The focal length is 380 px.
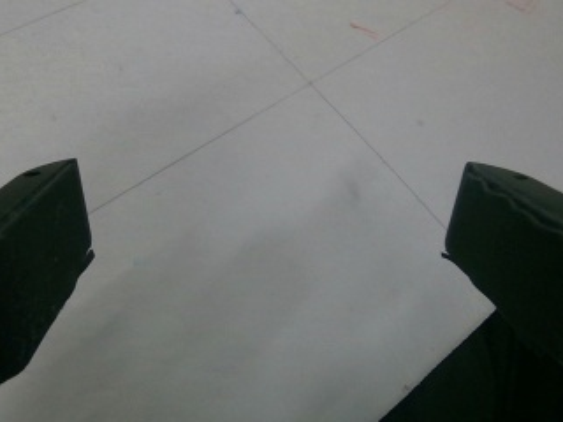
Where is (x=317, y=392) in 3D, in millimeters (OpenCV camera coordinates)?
(11, 56, 119)

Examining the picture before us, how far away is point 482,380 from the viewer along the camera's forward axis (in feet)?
0.422

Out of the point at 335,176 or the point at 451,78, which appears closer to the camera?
the point at 335,176

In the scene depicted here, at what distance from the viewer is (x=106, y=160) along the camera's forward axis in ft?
0.443

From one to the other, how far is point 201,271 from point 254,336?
27mm

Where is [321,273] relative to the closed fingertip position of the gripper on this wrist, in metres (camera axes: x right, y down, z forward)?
(0.019, 0.026, 0.025)

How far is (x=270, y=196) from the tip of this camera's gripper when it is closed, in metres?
0.033

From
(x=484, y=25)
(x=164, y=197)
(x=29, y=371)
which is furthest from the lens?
(x=484, y=25)

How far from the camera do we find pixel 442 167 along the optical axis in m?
0.156

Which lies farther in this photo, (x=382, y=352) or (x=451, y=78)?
(x=451, y=78)

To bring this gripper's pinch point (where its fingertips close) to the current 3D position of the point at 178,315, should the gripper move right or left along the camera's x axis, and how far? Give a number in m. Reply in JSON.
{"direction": "left", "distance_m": 0.027}

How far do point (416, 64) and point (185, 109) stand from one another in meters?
0.104

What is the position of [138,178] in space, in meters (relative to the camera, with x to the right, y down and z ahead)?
(-0.052, -0.012, 0.134)

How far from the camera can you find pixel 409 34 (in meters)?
0.181

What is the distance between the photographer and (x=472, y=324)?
135 mm

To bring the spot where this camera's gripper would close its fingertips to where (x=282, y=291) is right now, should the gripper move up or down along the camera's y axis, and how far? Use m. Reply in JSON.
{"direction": "down", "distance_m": 0.031}

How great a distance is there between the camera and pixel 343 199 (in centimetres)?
14.4

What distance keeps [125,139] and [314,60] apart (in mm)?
87

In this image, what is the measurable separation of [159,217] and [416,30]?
0.475ft

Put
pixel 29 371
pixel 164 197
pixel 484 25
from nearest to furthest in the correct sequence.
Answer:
pixel 29 371 → pixel 164 197 → pixel 484 25

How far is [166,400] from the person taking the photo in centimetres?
11.0

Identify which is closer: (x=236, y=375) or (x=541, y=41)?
(x=236, y=375)

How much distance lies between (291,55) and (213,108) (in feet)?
0.144

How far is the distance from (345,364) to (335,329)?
0.036 ft

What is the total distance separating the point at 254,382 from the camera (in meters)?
0.116

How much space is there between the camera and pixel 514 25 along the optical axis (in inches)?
7.58

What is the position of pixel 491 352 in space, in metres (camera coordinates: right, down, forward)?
(0.069, 0.047, 0.132)
